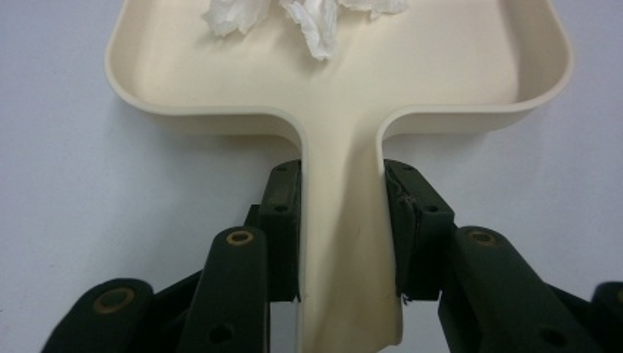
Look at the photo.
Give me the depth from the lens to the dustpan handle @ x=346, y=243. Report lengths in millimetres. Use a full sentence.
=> Seen from the camera, the dustpan handle @ x=346, y=243 lies at a depth of 92 millimetres.
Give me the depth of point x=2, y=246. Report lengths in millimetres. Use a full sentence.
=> Seen from the camera, point x=2, y=246 lies at a depth of 136 millimetres.
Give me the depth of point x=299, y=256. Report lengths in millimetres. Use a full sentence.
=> Seen from the camera, point x=299, y=256 lies at a depth of 75 millimetres.
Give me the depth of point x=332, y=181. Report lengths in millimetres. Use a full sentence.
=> Seen from the camera, point x=332, y=181 lies at a depth of 100 millimetres.
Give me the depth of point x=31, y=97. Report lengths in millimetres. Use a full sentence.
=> Seen from the camera, point x=31, y=97 lies at a depth of 152 millimetres.
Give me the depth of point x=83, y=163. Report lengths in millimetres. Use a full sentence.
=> Seen from the camera, point x=83, y=163 lies at a depth of 144 millimetres.
